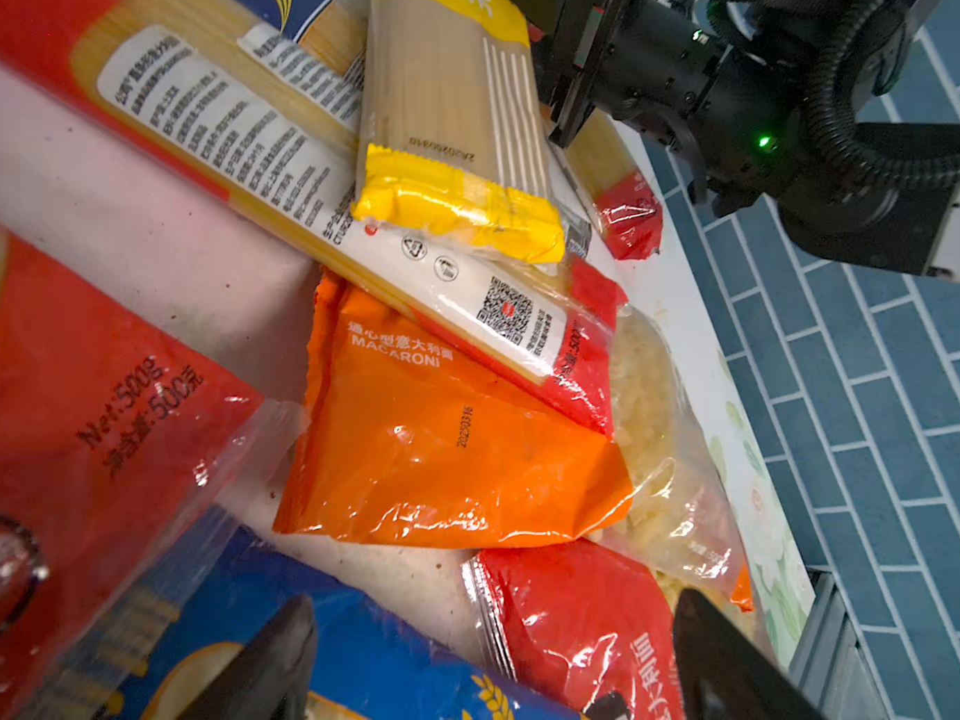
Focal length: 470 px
[request] Do we move right or left to line up with the red spaghetti pack at pixel x=576, y=614?
[reply] right
[request] By how much should the gripper move forward to bring its tips level with the red spaghetti pack at pixel x=576, y=614?
[reply] 0.079 meters
[request] in gripper frame, up/down to the red spaghetti pack at pixel x=576, y=614?
[reply] down 0.114 meters
